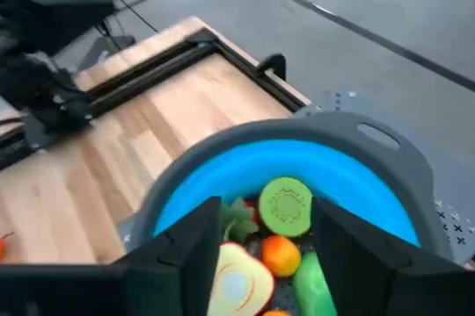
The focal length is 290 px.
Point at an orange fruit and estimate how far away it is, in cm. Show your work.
Location: (281, 251)
Edge pixels: (281, 236), (281, 276)
Size in the image = 276 − 236 = 40 px
Real size ≈ 3.1 cm
Distance from the camera = focal length × real size ÷ size in the image = 290 × 3.1 ÷ 40 = 22.5 cm
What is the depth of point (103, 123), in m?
0.576
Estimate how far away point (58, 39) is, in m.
0.281
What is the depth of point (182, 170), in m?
0.229
